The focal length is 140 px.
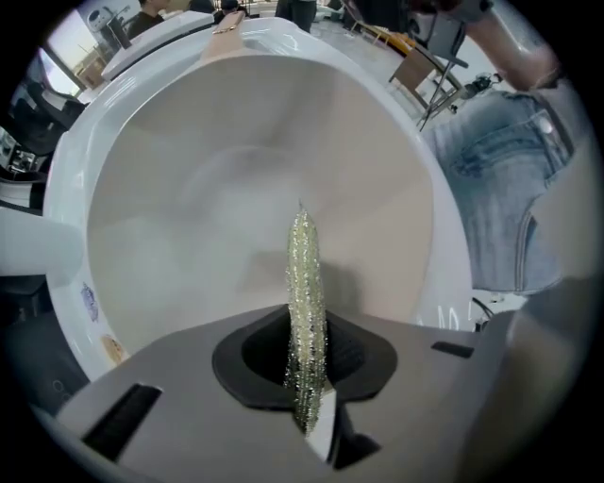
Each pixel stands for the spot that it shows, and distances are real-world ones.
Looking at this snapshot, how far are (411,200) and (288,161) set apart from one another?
0.158m

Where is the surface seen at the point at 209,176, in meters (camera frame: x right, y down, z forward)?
(-0.116, -0.078, 0.158)

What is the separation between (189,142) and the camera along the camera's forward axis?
0.129 m

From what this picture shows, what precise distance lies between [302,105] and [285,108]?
0.023m

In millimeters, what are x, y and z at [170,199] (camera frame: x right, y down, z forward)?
(-170, -50, 145)

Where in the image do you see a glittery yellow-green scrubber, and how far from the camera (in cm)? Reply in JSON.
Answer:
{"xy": [302, 274], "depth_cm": 8.1}

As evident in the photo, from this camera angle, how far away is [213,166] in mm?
155

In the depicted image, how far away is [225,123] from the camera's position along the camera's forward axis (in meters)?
0.130

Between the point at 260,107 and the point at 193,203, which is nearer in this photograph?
the point at 260,107

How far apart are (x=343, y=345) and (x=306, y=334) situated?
2.2cm

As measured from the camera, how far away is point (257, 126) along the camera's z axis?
0.461 feet

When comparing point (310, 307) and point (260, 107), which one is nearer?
point (310, 307)

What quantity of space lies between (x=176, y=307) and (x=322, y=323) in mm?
195

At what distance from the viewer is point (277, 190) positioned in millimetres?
165

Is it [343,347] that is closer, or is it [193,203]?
[343,347]

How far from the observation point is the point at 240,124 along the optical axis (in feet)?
0.442

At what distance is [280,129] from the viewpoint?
0.478 ft

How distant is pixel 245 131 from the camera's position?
0.465 ft
